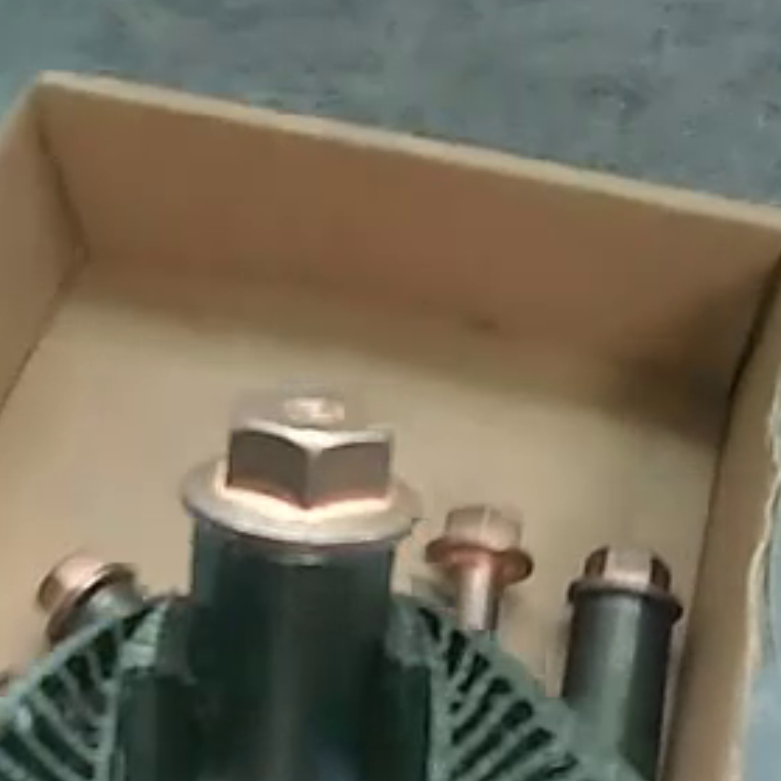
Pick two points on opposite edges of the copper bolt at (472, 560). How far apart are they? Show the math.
Real size ≈ 1.6 cm
Edge pixels: (438, 538), (511, 585)
Size in pixels = √((511 - 438)² + (585 - 538)²) = 87 px
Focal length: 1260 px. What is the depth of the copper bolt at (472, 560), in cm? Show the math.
Depth = focal length · real size / size in pixels = 1260 · 1.6 / 87 = 23.2 cm
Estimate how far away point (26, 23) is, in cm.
33.8
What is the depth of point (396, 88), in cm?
31.8
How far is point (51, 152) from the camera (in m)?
0.265
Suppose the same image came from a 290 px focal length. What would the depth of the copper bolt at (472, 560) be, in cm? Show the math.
Depth = focal length · real size / size in pixels = 290 · 1.6 / 87 = 5.3 cm
